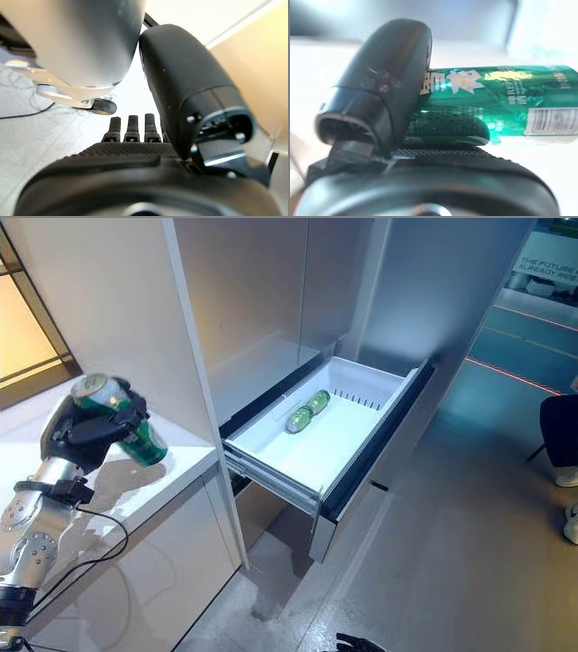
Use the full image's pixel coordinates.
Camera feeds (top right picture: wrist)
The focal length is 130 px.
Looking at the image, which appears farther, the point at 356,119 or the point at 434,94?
the point at 434,94

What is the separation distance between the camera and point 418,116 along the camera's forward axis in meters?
0.071

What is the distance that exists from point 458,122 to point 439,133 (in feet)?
0.040

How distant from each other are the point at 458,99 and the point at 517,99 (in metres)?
0.029

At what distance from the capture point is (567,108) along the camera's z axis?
0.223ft

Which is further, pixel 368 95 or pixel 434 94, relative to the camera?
pixel 434 94

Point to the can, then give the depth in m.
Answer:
(501, 103), 0.069 m

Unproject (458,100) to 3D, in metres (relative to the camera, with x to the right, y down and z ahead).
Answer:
(0.018, -0.004, 0.070)

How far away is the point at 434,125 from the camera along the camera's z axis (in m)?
0.072

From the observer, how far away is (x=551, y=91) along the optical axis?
0.226ft

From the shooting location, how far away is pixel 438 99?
0.071 m

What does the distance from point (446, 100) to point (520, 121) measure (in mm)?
39

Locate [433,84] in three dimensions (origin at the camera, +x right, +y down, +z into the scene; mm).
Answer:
(5, -13, 74)

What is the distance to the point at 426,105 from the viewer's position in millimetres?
71

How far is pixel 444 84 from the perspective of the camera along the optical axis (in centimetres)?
7.4

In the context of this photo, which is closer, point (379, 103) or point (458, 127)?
point (379, 103)

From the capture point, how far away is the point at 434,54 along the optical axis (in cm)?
24.9
